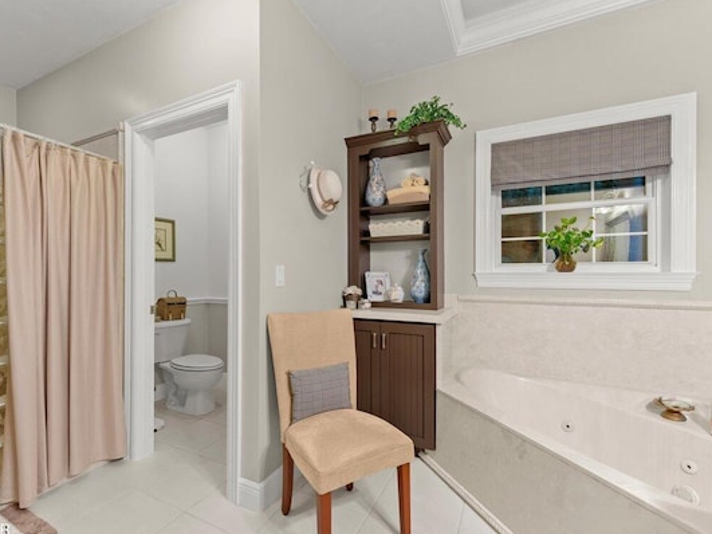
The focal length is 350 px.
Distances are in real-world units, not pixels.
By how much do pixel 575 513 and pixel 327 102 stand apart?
8.25 ft

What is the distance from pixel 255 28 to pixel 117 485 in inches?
100

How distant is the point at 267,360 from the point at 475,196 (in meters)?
1.83

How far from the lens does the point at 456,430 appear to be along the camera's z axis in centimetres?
201

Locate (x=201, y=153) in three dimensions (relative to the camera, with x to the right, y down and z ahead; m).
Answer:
(-1.80, -1.32, 3.90)

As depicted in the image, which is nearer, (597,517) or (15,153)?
(597,517)

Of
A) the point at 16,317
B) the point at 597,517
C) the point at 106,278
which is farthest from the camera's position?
the point at 106,278

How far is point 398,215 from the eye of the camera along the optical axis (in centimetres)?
278

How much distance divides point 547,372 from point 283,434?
1764 mm

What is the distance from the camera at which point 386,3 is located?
206 centimetres

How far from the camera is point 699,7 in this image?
2.12 meters

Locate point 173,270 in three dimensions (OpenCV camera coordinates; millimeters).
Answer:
(-1965, 34, 3571)

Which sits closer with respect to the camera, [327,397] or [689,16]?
[327,397]

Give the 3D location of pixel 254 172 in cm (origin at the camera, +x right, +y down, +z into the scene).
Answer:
(-53, -48, 173)

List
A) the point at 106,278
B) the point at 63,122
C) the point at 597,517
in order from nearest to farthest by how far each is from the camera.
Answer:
the point at 597,517, the point at 106,278, the point at 63,122

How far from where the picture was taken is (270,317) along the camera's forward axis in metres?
1.74

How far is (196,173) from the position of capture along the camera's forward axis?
383cm

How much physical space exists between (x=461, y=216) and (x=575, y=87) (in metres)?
1.04

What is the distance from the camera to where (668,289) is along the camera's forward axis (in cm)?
215

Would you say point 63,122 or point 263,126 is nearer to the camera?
point 263,126

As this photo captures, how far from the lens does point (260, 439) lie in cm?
173

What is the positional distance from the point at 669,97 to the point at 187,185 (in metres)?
4.00

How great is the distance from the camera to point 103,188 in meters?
1.98
